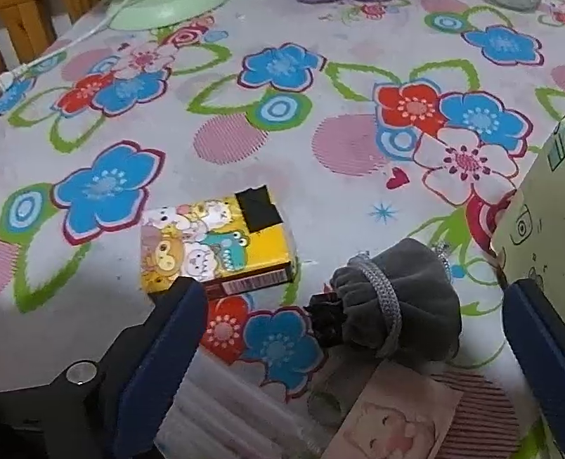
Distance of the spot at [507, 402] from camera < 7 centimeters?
No

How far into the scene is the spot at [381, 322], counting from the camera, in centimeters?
16.2 centimeters

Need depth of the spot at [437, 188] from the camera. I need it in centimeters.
24.7 centimeters

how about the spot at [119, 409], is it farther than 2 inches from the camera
Yes

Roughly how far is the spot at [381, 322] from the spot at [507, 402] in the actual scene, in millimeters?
72 millimeters

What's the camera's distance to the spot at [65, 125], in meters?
0.335 meters

